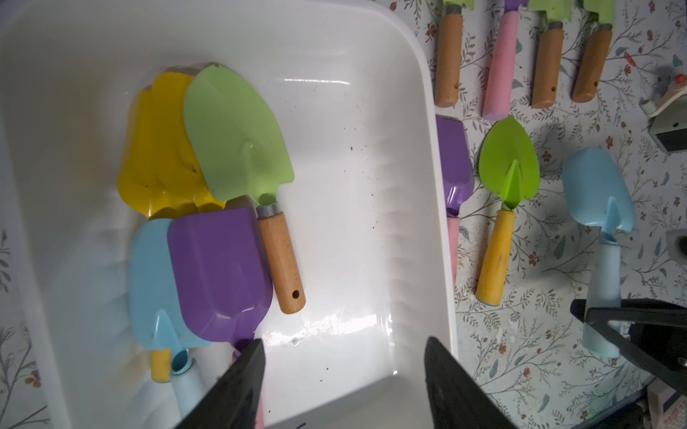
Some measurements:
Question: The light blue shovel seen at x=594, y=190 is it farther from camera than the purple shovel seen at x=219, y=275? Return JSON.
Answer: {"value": true}

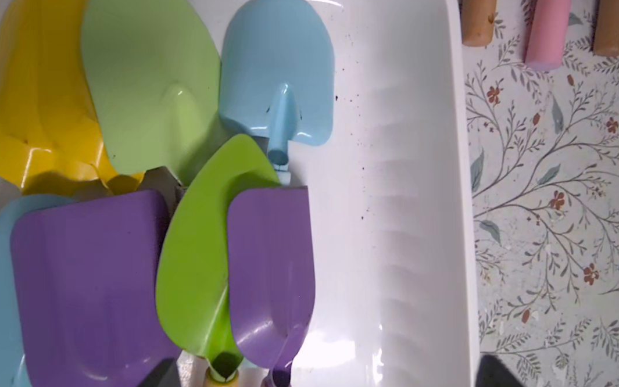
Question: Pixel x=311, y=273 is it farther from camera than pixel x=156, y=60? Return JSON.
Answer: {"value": true}

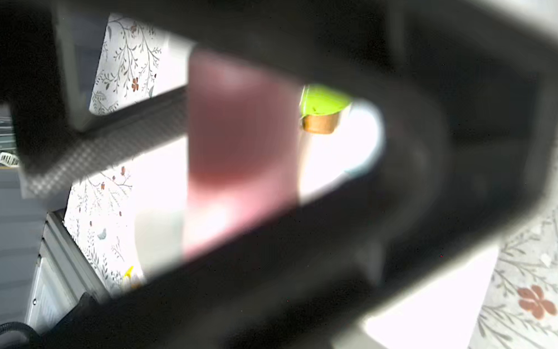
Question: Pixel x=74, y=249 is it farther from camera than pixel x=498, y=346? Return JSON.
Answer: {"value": true}

